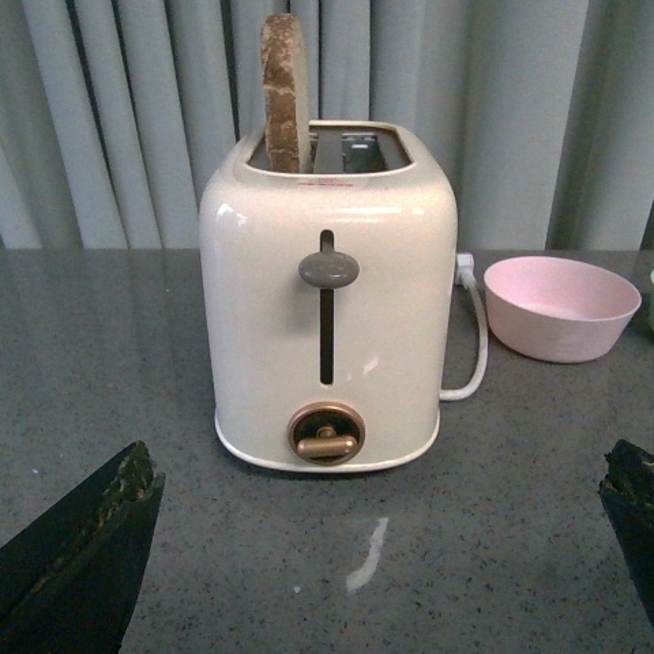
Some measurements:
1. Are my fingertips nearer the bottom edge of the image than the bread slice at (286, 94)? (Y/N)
Y.
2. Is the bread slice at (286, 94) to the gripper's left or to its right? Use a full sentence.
Measured against the claw, the bread slice at (286, 94) lies left.
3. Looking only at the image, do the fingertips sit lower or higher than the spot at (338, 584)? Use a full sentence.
In the image, the fingertips appear higher than the spot at (338, 584).
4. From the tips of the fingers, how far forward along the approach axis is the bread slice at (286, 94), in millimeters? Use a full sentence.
Ignoring sideways offset, the bread slice at (286, 94) is ahead of the fingertips along the approach axis by 237 mm.
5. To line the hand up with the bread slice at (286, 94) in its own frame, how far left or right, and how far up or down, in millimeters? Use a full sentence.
In the tool frame, pointing the fingers straight at the bread slice at (286, 94) calls for a shift of 28 mm to the left and 36 mm up.
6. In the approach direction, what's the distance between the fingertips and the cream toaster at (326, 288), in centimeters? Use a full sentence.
The axial distance from the jaws to the cream toaster at (326, 288) is 11.6 cm.
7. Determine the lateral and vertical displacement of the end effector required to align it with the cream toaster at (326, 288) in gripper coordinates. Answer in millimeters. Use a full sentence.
In the gripper frame, pointing the fingers straight at the cream toaster at (326, 288) calls for a shift of 7 mm to the left and 21 mm down.
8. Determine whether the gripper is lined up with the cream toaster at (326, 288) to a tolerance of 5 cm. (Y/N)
Y
